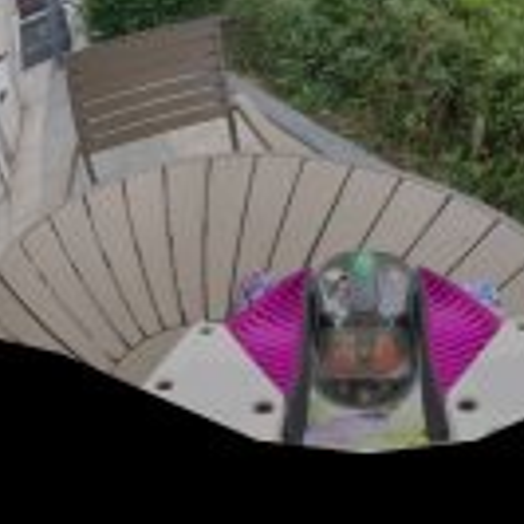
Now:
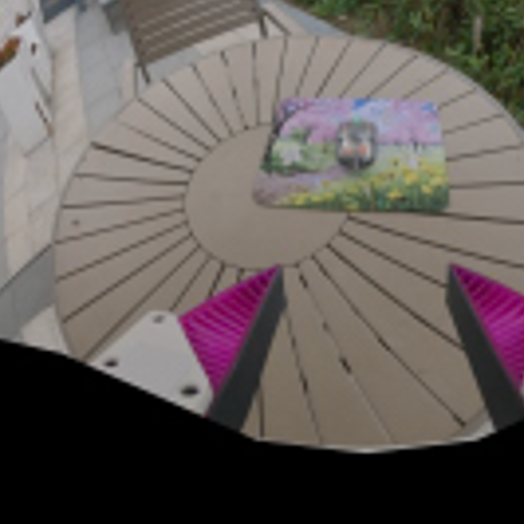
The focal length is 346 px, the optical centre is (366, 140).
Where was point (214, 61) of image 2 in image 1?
[153, 179]
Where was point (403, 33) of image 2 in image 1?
[393, 133]
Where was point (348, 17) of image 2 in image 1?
[332, 112]
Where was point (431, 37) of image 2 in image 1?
[424, 139]
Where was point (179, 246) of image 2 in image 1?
hidden
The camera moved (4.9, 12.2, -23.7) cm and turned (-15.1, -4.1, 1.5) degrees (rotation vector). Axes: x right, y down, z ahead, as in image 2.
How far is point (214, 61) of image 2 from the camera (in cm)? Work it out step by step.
Same point in image 1: (153, 179)
Lens distortion: too large to triangulate
Depth ~ 69.6 cm
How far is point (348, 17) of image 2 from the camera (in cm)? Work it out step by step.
Same point in image 1: (332, 112)
Lens distortion: too large to triangulate
Depth ~ 237.2 cm
